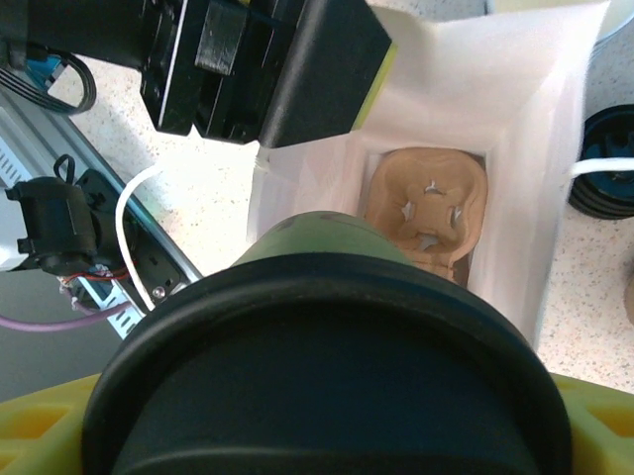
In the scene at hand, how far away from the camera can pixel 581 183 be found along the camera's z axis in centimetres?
32.2

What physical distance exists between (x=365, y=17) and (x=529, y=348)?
0.111 m

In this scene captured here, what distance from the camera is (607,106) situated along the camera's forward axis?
0.364 meters

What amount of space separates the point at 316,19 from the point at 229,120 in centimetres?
4.3

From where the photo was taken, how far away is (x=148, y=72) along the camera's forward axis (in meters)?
0.130

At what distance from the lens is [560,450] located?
66 mm

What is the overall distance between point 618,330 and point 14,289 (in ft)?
2.372

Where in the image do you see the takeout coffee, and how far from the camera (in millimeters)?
(328, 395), 51 millimeters

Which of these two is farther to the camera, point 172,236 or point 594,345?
point 172,236

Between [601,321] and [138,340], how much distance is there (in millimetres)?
419

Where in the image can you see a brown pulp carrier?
[425,203]

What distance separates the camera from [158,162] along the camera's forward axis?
481 millimetres

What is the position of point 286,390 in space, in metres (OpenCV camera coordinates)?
(-0.004, 0.020, 0.052)

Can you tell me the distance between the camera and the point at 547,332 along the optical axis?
0.367 meters

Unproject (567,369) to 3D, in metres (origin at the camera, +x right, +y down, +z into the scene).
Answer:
(0.234, 0.121, 0.362)

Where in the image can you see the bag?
(555, 148)

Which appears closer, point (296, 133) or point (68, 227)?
point (296, 133)

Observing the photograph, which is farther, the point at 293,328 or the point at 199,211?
the point at 199,211

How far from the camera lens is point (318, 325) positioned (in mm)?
61

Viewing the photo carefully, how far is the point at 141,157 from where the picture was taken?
48.7 centimetres
